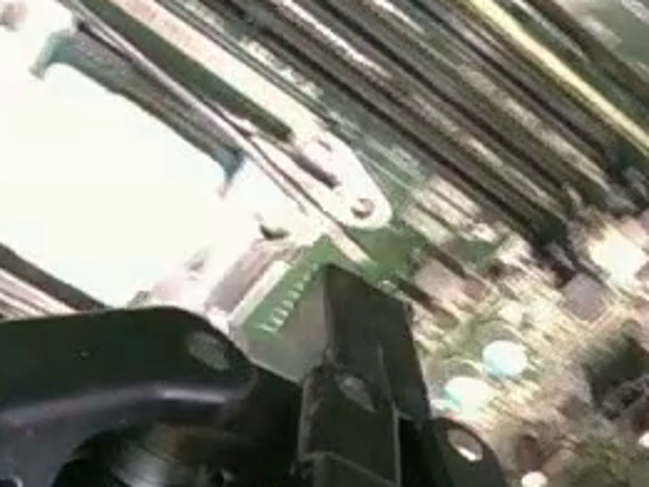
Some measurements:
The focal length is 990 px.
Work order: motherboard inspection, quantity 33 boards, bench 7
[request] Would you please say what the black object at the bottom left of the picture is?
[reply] Part of the gripper
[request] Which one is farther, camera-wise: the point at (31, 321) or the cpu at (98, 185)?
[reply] cpu at (98, 185)
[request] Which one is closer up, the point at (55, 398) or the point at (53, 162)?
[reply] point at (55, 398)
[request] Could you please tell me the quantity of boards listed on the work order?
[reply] 33 boards
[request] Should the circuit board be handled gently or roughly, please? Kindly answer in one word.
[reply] Gently
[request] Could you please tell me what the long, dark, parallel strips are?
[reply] Memory (RAM) slots
